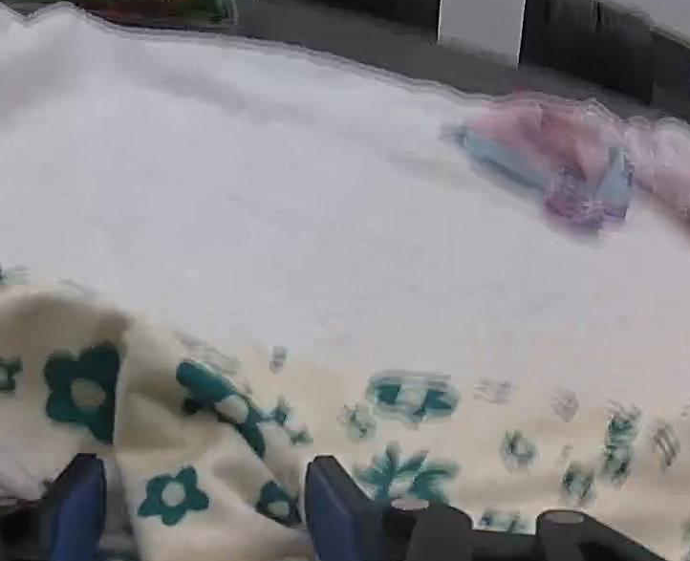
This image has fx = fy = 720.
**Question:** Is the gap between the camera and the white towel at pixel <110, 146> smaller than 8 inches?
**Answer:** No.

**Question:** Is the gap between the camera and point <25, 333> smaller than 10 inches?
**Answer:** Yes.

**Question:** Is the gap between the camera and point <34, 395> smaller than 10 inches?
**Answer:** Yes.

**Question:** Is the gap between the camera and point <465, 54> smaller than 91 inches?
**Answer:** Yes.

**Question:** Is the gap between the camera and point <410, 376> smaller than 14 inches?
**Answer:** Yes.

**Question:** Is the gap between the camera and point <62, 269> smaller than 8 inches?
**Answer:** No.

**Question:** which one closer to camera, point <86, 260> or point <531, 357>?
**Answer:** point <86, 260>

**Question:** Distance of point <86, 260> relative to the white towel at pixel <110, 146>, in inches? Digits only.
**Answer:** 5.0

